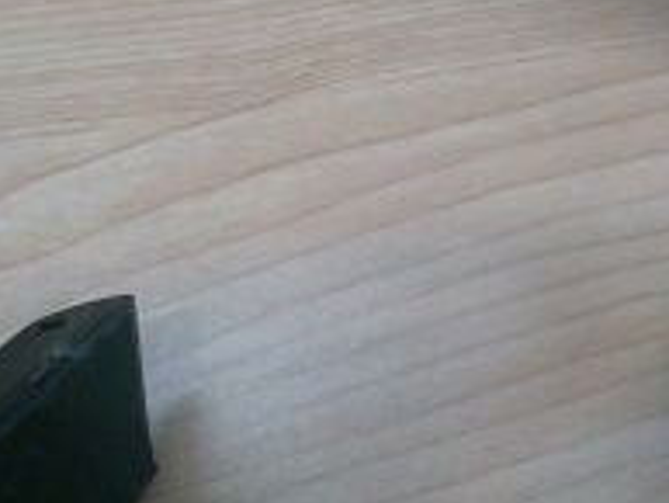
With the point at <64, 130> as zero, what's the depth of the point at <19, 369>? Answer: -5.7 centimetres
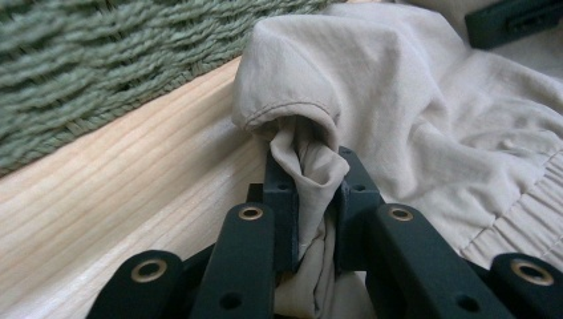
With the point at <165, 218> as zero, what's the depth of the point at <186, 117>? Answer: 2.3 centimetres
